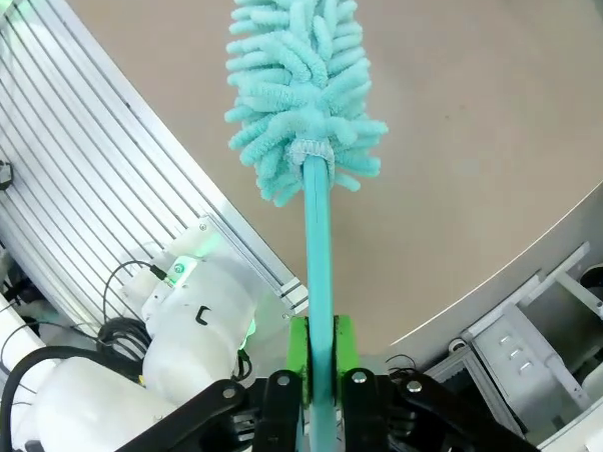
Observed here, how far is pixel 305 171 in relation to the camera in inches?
5.42

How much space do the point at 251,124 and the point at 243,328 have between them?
41.9 cm

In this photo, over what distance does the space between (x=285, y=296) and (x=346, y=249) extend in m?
0.210

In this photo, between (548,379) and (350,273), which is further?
(548,379)

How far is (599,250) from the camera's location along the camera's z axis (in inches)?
55.35

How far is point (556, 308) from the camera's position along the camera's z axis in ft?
4.817

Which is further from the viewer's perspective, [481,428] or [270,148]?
[270,148]

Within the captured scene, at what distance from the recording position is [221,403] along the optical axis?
9.4 cm

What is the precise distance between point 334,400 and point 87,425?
0.801 ft

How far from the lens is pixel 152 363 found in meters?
0.372

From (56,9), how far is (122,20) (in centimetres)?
27.6

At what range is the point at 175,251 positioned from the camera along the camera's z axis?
58.0 cm

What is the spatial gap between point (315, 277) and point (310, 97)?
7.0cm

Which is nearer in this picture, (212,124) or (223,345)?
(212,124)

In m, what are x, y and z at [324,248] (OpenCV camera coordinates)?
(0.008, 0.008, 0.134)

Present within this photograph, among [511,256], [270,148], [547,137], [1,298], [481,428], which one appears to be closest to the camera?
[481,428]

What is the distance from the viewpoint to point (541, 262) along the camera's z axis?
1412 millimetres

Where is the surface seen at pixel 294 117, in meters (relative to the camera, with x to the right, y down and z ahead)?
(-0.002, -0.042, 0.135)

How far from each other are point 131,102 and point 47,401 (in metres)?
0.452

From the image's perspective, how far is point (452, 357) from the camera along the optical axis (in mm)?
1440

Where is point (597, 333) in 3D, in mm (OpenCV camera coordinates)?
(1738, 623, 1536)

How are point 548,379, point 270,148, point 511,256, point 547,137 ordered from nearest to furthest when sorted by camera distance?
point 270,148, point 547,137, point 511,256, point 548,379

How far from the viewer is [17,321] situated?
0.524m
